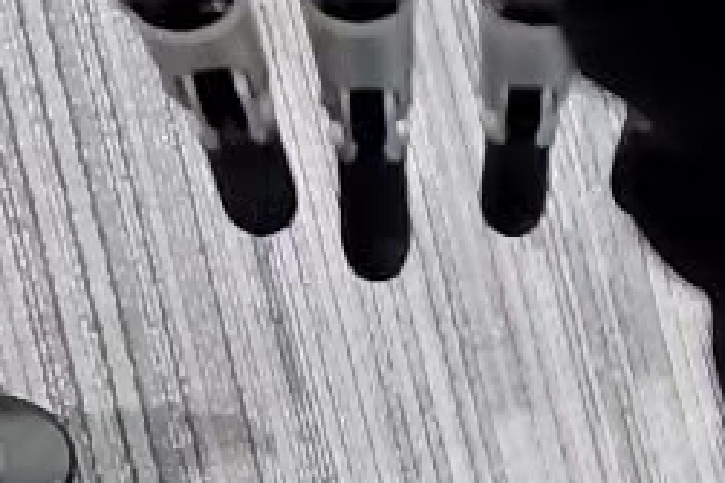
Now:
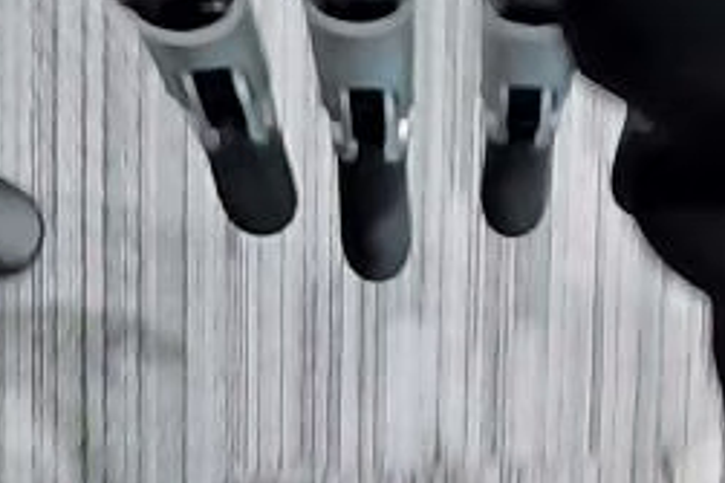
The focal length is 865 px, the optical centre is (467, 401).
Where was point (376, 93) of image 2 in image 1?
on the gripper
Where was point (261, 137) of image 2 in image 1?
on the gripper
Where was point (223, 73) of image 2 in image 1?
on the gripper
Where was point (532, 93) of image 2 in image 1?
on the gripper
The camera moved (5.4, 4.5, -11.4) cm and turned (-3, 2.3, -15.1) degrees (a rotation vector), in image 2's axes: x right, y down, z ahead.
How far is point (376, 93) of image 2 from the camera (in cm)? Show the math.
In image 1: it moves with the camera, so can't triangulate
Depth ≈ 14.6 cm
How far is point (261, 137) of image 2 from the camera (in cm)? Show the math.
In image 1: it moves with the camera, so can't triangulate
Depth ≈ 15.2 cm
